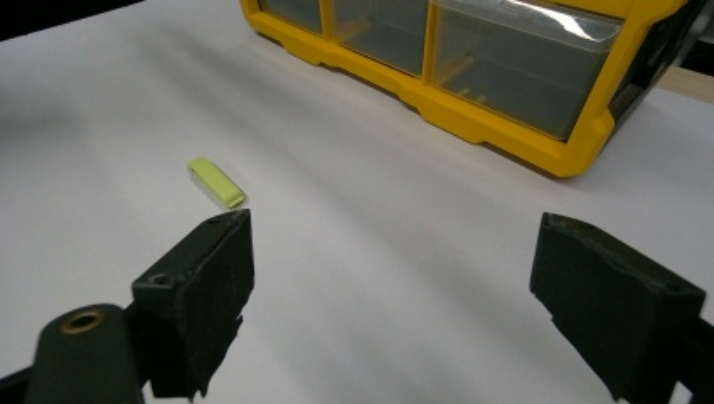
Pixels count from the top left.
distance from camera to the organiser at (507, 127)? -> 262 mm
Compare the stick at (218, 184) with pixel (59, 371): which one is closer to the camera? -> Pixel (59, 371)
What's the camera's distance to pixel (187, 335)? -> 64 mm
